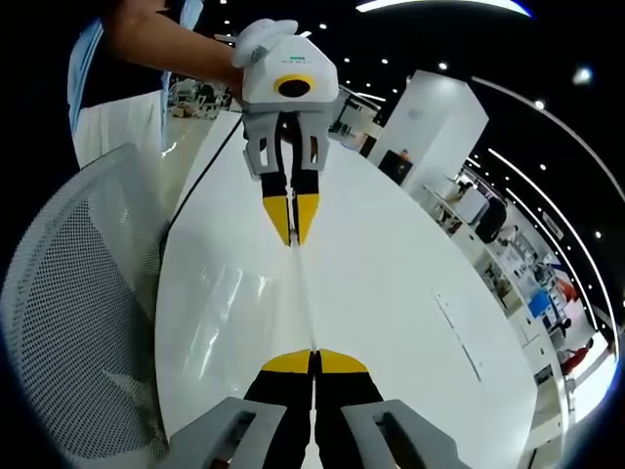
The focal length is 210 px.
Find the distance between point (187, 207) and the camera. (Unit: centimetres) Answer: It's 33.6 cm away.
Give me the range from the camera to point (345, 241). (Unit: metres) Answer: Depth: 0.470 m.
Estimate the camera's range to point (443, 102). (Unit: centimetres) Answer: 170.3 cm, roughly.
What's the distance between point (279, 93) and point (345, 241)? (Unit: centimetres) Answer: Around 37.4 cm.
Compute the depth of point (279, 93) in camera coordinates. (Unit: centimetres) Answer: Close to 12.5 cm.
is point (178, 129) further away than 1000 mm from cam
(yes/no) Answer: Yes.
